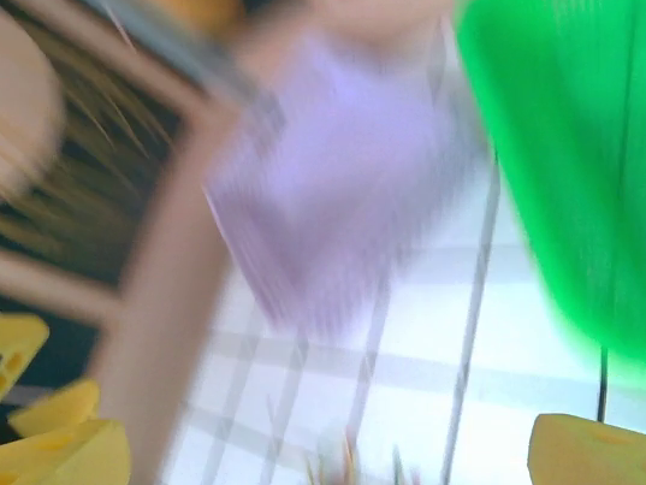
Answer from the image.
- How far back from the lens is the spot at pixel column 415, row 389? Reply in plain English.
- The spot at pixel column 415, row 389 sits 39.8 centimeters from the camera.
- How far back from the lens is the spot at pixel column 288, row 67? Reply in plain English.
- The spot at pixel column 288, row 67 sits 75.9 centimeters from the camera.
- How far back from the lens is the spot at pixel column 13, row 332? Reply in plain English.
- The spot at pixel column 13, row 332 sits 25.2 centimeters from the camera.
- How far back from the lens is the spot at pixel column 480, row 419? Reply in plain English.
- The spot at pixel column 480, row 419 sits 34.7 centimeters from the camera.
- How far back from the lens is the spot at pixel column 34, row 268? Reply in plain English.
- The spot at pixel column 34, row 268 sits 60.4 centimeters from the camera.
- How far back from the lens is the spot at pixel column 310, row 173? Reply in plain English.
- The spot at pixel column 310, row 173 sits 65.5 centimeters from the camera.
